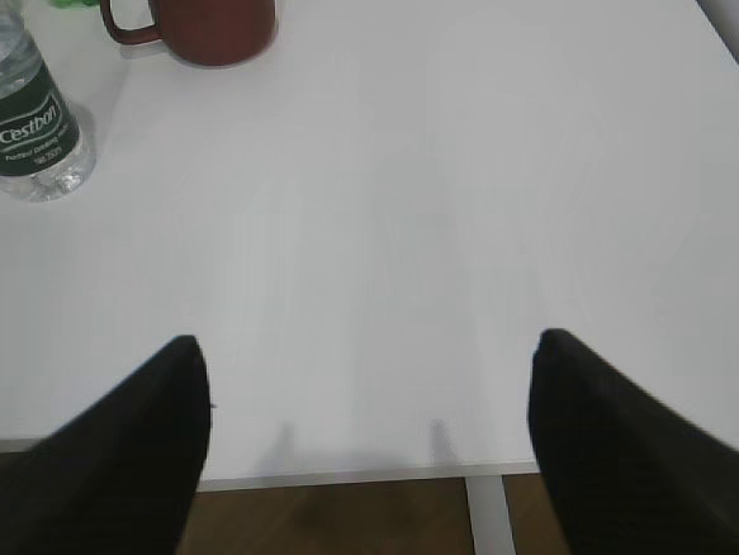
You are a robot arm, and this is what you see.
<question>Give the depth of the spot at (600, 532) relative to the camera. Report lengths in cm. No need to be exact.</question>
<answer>9 centimeters.</answer>
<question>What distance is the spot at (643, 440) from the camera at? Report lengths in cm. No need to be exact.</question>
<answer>8 centimeters.</answer>
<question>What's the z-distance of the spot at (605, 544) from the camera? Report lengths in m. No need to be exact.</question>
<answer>0.09 meters.</answer>
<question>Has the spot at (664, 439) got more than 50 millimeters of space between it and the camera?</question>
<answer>Yes.</answer>
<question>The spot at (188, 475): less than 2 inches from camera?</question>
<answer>No.</answer>
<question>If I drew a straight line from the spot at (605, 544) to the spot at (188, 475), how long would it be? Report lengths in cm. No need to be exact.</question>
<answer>7 centimeters.</answer>
